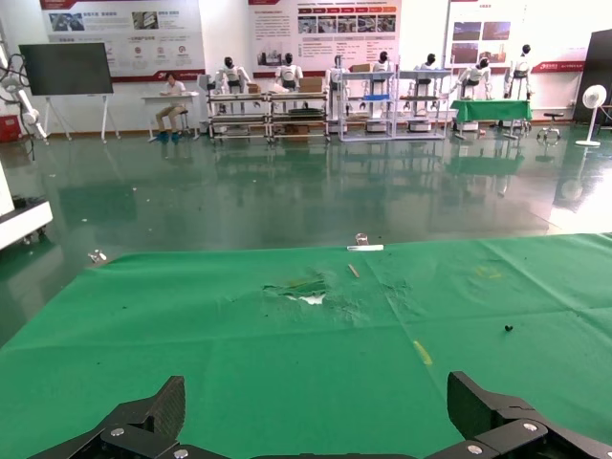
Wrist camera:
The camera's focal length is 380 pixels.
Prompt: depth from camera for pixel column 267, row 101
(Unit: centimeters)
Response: 509.0 centimeters.

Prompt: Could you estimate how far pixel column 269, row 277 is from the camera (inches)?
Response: About 25.3 inches.

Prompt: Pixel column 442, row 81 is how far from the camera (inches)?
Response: The depth is 209.2 inches.

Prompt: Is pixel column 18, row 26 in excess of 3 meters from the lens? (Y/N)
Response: Y

